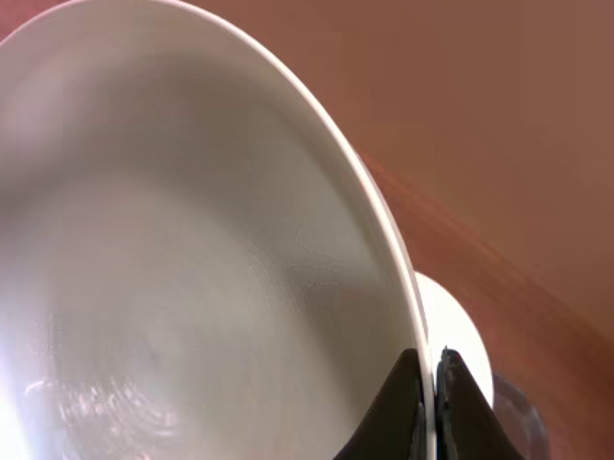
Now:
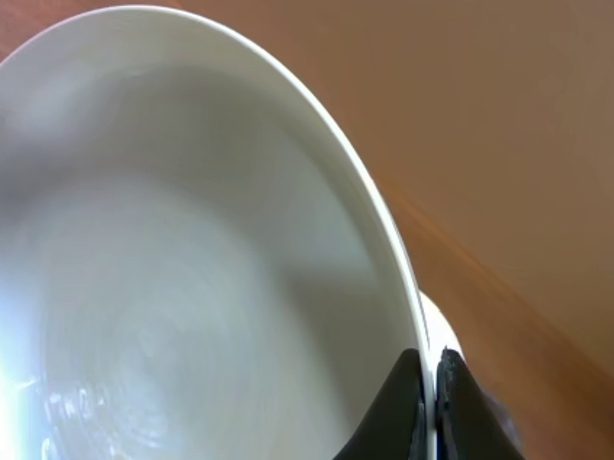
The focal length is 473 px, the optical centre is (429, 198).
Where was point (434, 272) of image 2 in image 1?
[451, 264]
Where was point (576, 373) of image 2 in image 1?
[601, 360]
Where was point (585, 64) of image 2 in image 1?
[595, 40]
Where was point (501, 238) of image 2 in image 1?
[516, 226]
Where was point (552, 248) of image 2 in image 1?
[569, 234]
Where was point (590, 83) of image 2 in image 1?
[600, 60]
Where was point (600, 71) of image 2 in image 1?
[610, 47]
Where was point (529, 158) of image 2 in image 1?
[541, 142]
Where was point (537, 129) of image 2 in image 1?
[548, 111]
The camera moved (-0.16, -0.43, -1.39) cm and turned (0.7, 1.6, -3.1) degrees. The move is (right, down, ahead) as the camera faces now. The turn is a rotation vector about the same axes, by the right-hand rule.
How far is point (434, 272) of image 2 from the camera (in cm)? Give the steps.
Same point in image 1: (451, 264)
Lens distortion: small
With the camera's turn undone = (451, 264) rotated by (-0.7, -1.6, 3.1) degrees = (434, 271)
Shift in y = 271 - 272 = -1 px, too small to triangulate
Depth by eye ≈ 61.6 cm
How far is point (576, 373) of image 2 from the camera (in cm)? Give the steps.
Same point in image 1: (601, 360)
Lens distortion: small
With the camera's turn undone = (601, 360) rotated by (-0.7, -1.6, 3.1) degrees = (578, 374)
Shift in x = 578 - 576 = 2 px, too small to triangulate
Depth by eye ≈ 72.4 cm
